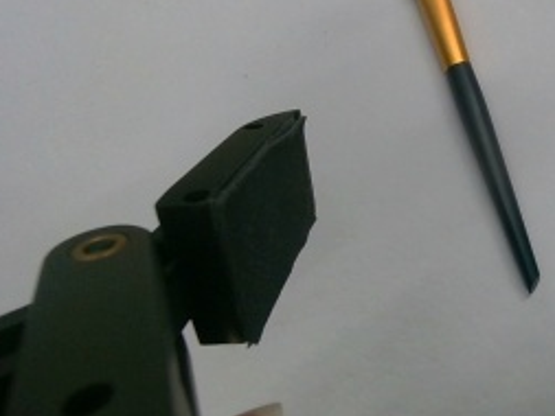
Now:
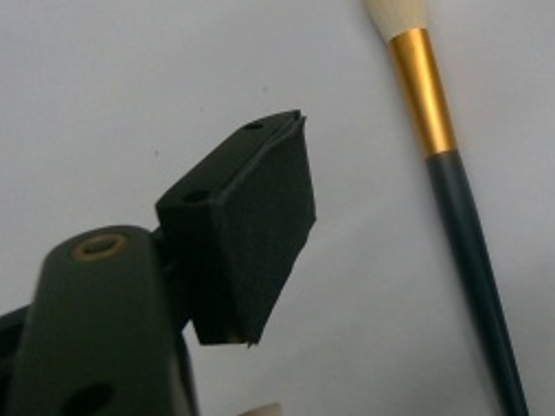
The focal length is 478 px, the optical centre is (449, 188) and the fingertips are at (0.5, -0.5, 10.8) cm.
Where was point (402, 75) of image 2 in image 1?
[427, 15]
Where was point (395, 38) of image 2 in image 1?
out of view
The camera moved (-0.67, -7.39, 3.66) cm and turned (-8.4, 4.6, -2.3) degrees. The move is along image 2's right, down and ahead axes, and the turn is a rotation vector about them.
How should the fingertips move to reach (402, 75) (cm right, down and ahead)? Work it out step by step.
Match in image 1: (427, 15)
Lens distortion: small
Without the rotation = (427, 15) rotated by (8.4, -4.6, 2.3) degrees = (394, -72)
Shift in y = -72 - 75 = -147 px
Pixels from centre = -72 - 188 = -260 px
Depth = (focal length * move down - pixels from centre * move ahead) / shift = (478 * (-7.39) - (-260) * 3.66) / (-147) = (-3532.42 - (-951.6)) / (-147) = -2580.82 / (-147) = 17.6 cm
Right of the camera = (x - centre x) * depth / focal length = (402 - 449) * 17.6 / 478 = -1.7 cm
Down from the camera = (y - centre y) * depth / focal length = (75 - 188) * 17.6 / 478 = -4.2 cm
From the fingertips = (right, down, depth) - fingertips = (-1.7, -4.2, 17.6) - (0.5, -0.5, 10.8) = (-2.2, -3.7, 6.8) cm
Between the fingers? no
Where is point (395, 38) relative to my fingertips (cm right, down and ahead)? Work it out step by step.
Match in image 1: out of view, so can't triangulate
Estimated depth ≈ 17.2 cm
Right of the camera = (x - centre x) * depth / focal length = (395 - 449) * 17.2 / 478 = -1.9 cm
Down from the camera = (y - centre y) * depth / focal length = (38 - 188) * 17.2 / 478 = -5.4 cm
From the fingertips = (right, down, depth) - fingertips = (-1.9, -5.4, 17.2) - (0.5, -0.5, 10.8) = (-2.4, -4.9, 6.4) cm
Between the fingers? no
